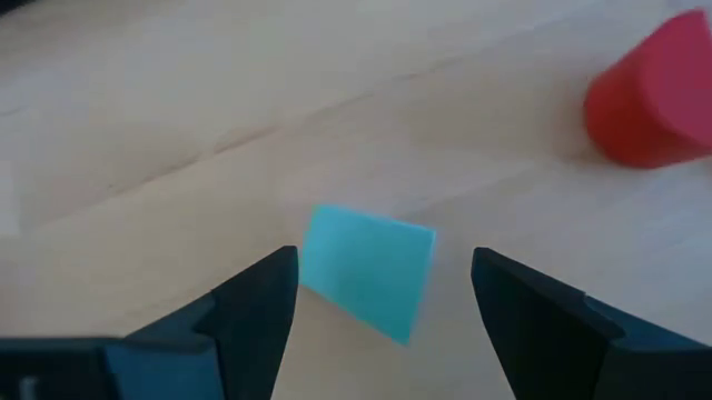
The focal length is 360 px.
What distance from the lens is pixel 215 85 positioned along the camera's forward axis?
12.4 centimetres

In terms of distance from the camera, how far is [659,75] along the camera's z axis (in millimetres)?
92

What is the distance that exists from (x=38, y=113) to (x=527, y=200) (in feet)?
0.585

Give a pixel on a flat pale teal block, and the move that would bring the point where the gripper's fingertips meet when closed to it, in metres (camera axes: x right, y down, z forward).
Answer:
(367, 272), offset (-0.006, 0.004, -0.003)

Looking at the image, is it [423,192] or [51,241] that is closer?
[423,192]

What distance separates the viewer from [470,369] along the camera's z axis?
0.328 feet

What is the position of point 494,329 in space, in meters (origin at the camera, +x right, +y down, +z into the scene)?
(0.037, 0.035, 0.093)

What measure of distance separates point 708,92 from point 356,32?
3.76 inches

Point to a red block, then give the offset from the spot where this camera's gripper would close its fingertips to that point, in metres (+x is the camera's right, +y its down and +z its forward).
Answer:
[652, 106], offset (0.067, -0.042, -0.017)

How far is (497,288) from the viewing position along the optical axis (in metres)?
0.090

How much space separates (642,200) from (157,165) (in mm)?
150

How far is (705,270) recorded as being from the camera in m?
0.091

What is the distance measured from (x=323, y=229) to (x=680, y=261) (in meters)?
0.096

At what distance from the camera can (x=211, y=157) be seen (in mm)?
122

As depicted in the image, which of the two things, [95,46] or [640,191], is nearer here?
[640,191]

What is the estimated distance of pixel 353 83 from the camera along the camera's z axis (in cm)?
11.4

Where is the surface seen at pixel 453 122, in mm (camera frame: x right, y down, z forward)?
(30, -22, 107)

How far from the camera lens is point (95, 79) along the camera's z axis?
13.4 centimetres
